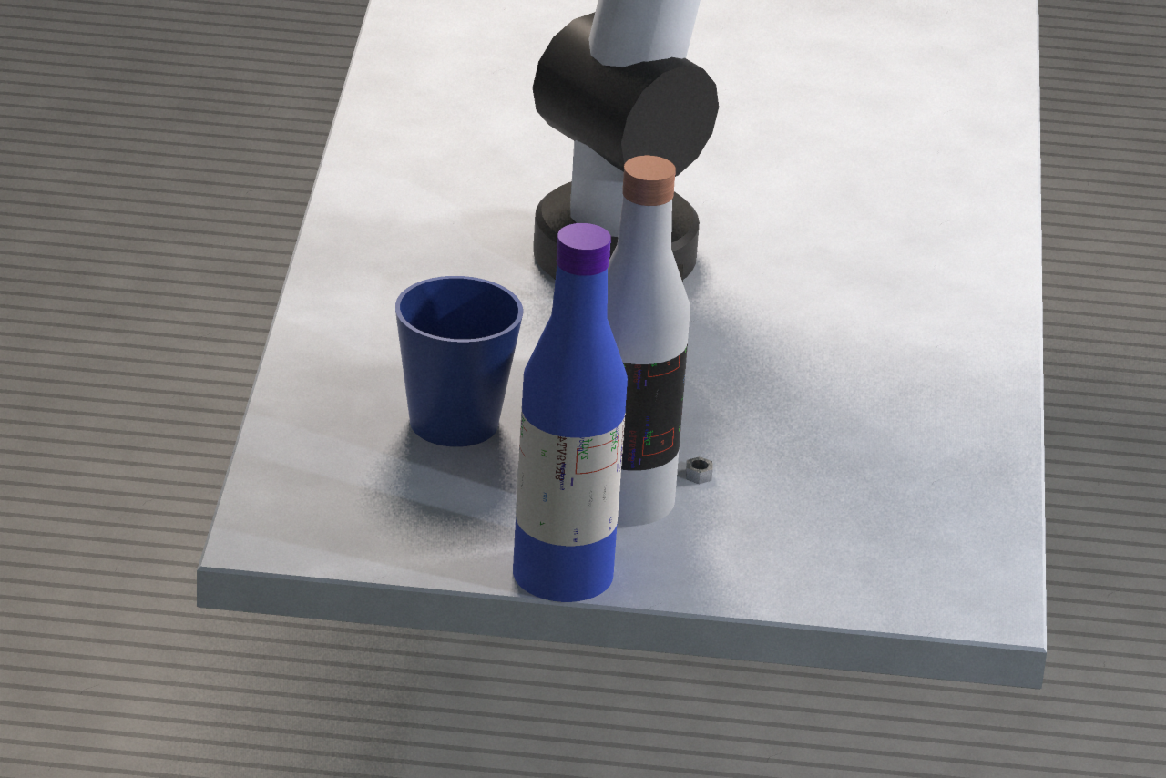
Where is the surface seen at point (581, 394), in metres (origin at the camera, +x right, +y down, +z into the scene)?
(-0.001, 0.003, 2.310)

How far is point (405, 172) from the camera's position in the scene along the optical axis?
2.812 m

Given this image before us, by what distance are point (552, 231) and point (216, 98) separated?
5.423ft

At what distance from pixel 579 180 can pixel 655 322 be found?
314 mm

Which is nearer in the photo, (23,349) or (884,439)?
(884,439)

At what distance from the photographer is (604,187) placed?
2664 millimetres

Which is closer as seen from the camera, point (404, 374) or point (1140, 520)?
point (404, 374)

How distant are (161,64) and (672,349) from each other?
80.12 inches

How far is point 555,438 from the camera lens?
2.325 metres

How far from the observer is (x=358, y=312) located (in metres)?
2.650

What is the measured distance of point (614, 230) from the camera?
268.0 cm

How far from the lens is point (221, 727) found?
3.355m

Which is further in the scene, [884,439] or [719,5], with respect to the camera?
[719,5]

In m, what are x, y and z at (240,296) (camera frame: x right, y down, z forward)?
(-0.334, -0.090, 3.943)

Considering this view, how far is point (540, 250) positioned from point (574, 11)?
388mm

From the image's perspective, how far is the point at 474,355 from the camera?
8.116 ft

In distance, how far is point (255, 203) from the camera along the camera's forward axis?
409.9cm
